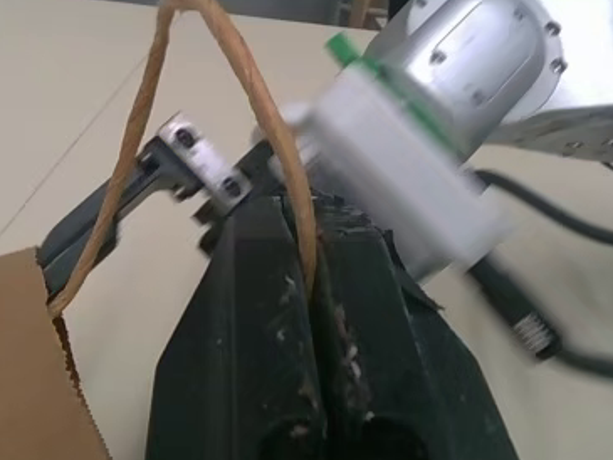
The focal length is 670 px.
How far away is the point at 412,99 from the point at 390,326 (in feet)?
0.473

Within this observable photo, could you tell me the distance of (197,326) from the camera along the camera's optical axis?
0.068 meters

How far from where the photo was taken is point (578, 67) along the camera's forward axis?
8.73 inches

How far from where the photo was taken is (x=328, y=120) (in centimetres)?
14.0

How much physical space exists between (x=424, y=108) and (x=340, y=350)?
0.481ft

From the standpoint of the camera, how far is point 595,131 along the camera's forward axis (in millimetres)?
239

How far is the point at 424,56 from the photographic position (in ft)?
0.660

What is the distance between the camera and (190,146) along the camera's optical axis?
6.53 inches

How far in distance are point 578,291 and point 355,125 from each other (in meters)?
0.269

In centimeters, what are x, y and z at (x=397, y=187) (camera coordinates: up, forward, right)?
(0.9, 13.9, 1.8)

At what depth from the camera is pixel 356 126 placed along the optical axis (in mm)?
140

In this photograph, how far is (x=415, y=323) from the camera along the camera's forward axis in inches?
2.73

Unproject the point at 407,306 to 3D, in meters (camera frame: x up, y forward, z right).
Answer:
(-0.008, 0.071, 0.010)

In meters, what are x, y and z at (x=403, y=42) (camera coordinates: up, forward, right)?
(0.059, 0.208, 0.030)

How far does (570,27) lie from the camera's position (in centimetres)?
22.4
